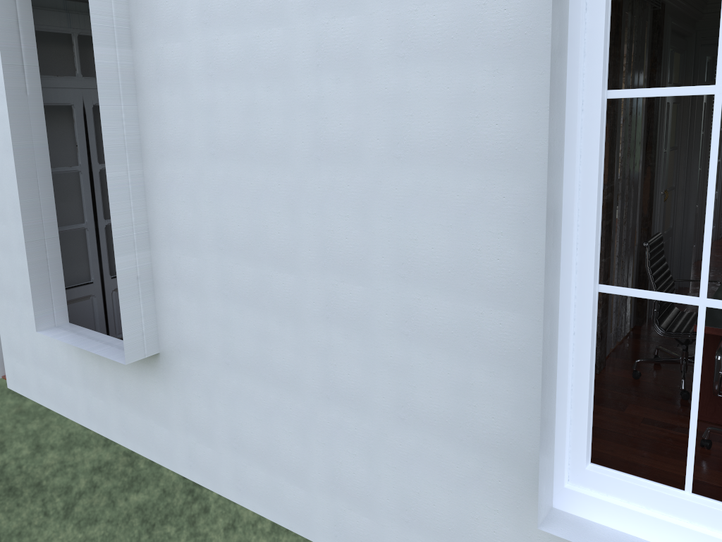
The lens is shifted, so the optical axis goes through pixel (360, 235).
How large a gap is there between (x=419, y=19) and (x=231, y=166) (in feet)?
3.69

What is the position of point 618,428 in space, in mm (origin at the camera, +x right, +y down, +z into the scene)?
(1577, 1178, 3820)

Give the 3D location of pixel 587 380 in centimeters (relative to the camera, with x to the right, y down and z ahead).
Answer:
(67, 43, 185)

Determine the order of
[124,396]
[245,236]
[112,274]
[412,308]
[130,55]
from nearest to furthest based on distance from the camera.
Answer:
[412,308]
[245,236]
[130,55]
[124,396]
[112,274]

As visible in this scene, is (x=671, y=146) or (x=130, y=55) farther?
(x=671, y=146)

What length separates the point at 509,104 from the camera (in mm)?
1980

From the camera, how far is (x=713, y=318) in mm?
3550

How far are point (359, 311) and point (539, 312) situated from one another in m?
0.75

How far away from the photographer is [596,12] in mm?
1668

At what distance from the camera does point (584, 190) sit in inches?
69.5

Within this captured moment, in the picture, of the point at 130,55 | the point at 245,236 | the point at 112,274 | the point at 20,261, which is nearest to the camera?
the point at 245,236

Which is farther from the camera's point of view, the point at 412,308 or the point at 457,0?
the point at 412,308

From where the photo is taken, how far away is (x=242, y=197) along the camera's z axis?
2.80 metres

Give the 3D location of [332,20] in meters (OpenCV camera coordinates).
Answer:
(-0.11, -0.81, 2.34)

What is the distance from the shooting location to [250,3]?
8.46 ft

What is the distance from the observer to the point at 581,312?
6.00 feet

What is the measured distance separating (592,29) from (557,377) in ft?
3.31

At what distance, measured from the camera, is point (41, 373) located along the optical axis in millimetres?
4323

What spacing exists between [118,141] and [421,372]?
1.88 m

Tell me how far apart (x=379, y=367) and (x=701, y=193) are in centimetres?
688

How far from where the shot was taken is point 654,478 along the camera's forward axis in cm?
330

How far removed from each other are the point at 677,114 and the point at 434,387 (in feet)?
17.4
